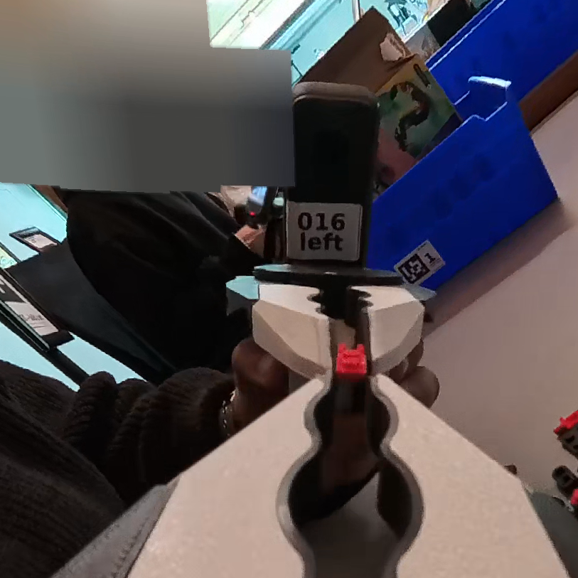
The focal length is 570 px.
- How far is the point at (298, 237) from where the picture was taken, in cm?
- approx. 31.3cm
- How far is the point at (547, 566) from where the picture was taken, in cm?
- approx. 6.9cm
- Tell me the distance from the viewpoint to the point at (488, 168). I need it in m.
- approx. 0.510m
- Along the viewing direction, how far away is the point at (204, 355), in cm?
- approx. 116.3cm
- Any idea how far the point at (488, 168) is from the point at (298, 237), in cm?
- approx. 26.8cm
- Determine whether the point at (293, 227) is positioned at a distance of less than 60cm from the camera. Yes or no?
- yes
